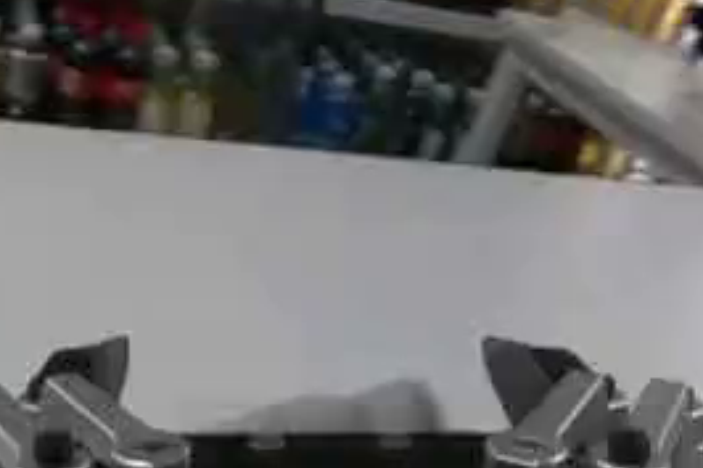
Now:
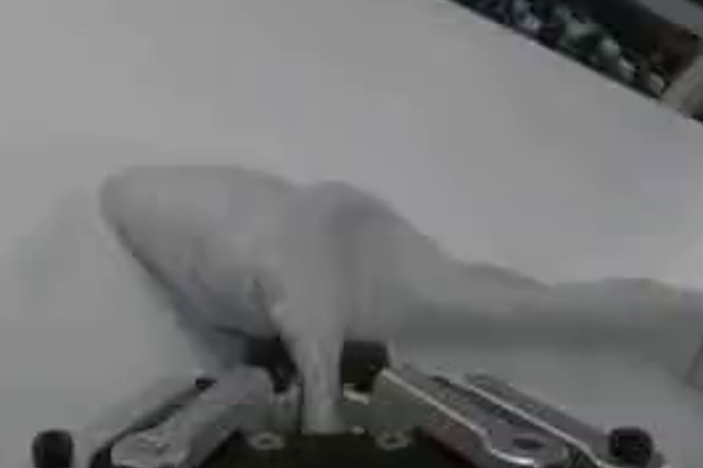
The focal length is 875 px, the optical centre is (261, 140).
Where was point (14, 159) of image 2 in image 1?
out of view
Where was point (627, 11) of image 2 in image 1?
[426, 41]
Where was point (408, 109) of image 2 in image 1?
[101, 288]
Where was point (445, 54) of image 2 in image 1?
[155, 205]
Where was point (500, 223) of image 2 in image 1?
[192, 379]
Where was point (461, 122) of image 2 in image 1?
[162, 279]
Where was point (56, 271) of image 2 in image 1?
out of view
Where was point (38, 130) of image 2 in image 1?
out of view
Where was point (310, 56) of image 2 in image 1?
out of view
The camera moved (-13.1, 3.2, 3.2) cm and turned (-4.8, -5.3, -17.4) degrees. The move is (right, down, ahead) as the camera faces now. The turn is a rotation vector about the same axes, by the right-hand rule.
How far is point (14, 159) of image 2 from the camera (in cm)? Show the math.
In image 1: out of view, so can't triangulate
Estimated depth ~ 27.0 cm
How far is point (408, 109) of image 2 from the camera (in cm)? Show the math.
In image 1: (101, 288)
Lens distortion: small
With the camera's turn undone = (101, 288) rotated by (4.8, 5.3, 17.4) degrees = (158, 172)
Shift in x = 158 - 408 = -250 px
Pixels from centre = 158 - 261 = -103 px
Depth = (focal length * move right - pixels from centre * move ahead) / shift = (875 * (-13.1) - (-103) * 3.2) / (-250) = (-11462.5 - (-329.6)) / (-250) = -11132.9 / (-250) = 44.5 cm
